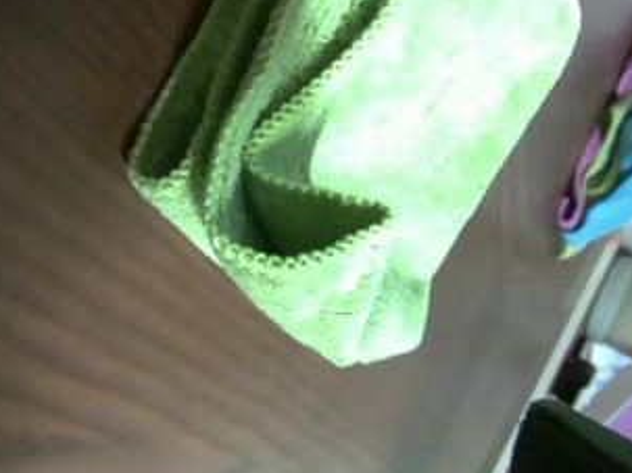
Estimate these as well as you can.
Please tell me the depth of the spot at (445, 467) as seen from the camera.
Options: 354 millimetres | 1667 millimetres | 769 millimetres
769 millimetres
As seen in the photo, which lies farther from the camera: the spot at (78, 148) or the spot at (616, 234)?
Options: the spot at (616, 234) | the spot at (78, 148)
the spot at (616, 234)
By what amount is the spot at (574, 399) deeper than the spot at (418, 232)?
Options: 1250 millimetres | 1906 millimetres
1250 millimetres
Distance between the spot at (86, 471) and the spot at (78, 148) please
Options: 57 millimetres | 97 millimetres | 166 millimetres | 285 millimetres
97 millimetres
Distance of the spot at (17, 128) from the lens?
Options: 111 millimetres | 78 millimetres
111 millimetres
